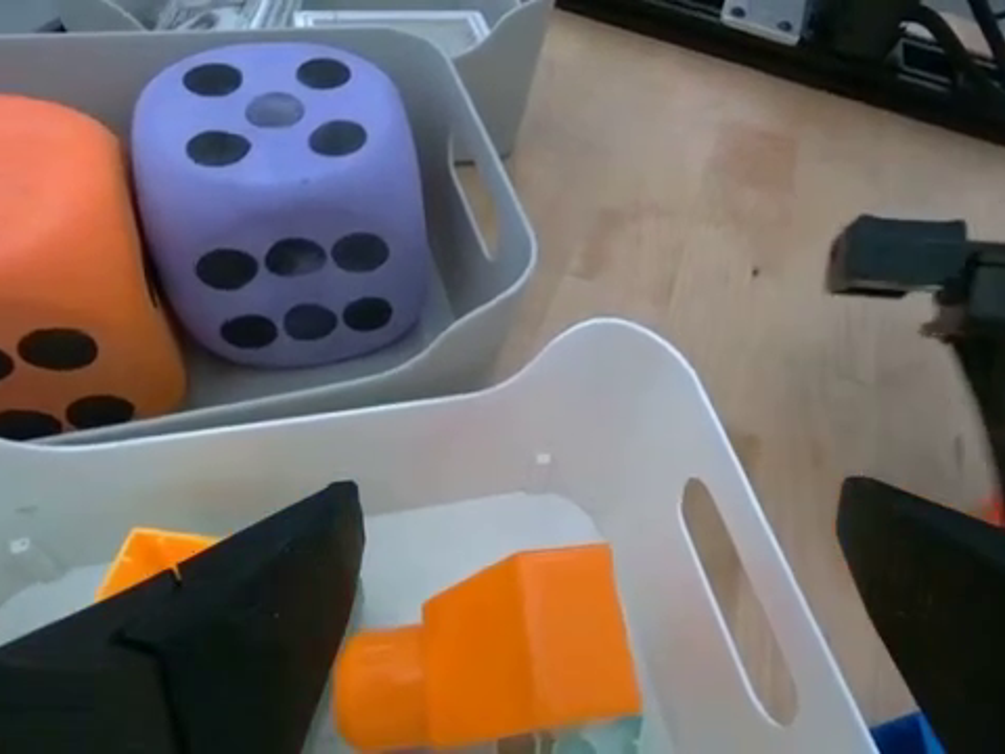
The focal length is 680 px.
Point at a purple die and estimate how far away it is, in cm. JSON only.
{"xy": [275, 156], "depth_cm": 18.9}
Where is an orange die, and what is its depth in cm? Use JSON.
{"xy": [15, 334], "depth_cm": 16.2}
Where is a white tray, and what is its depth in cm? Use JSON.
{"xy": [545, 461], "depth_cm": 21.3}
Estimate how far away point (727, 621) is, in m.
0.213
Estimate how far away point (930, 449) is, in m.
0.266
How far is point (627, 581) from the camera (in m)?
0.208
